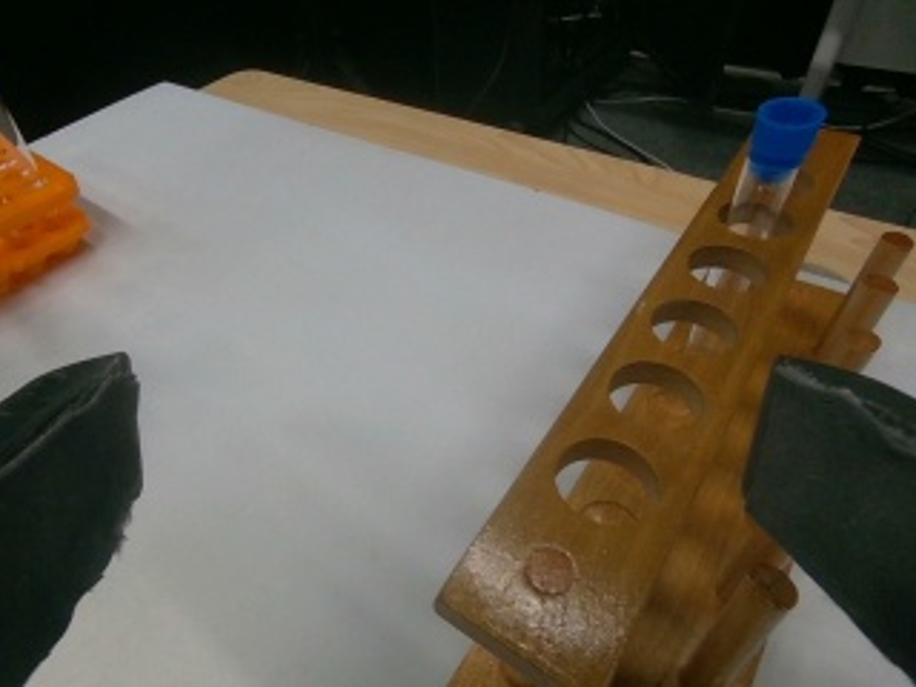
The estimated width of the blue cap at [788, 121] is 0.016 m.
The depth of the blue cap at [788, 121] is 0.176 m.
